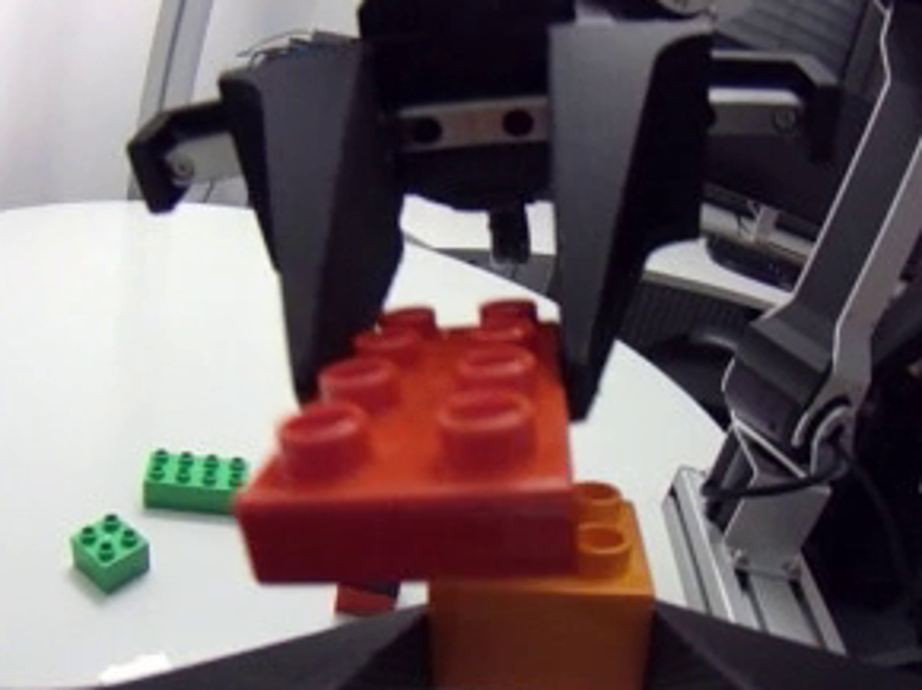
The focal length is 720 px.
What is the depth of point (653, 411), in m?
0.699
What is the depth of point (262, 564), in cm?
6.8
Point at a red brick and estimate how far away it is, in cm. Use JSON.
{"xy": [430, 440], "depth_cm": 7.3}
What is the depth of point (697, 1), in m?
0.213
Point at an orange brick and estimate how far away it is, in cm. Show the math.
Location: (542, 615)
Edges: (430, 589), (653, 589)
Size in the image = 653 - 430 = 223 px
Real size ≈ 3.1 cm
Distance = focal length · real size / size in the image = 720 · 3.1 / 223 = 10.0 cm
